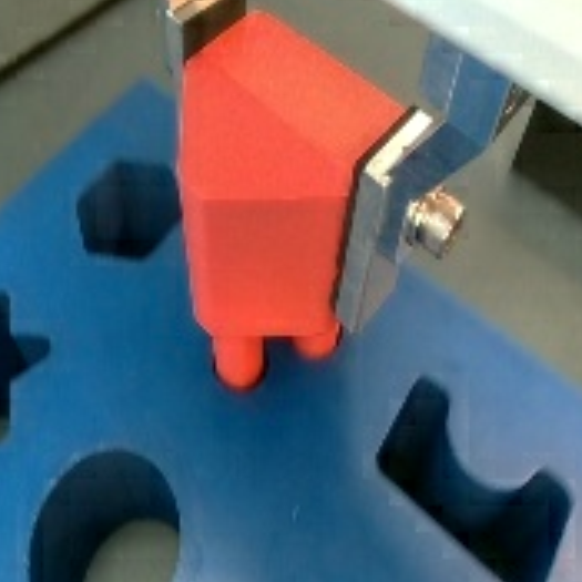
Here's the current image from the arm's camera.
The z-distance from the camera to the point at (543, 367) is 17.6 centimeters.
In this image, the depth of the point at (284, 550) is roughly 14.5 centimeters.
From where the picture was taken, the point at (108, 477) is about 16.5 centimeters away.
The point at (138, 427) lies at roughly 16.0 centimeters from the camera.
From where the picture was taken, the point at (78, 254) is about 18.9 centimeters away.
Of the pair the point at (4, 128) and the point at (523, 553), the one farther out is the point at (4, 128).
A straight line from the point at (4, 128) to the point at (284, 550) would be 25.6 centimeters long.
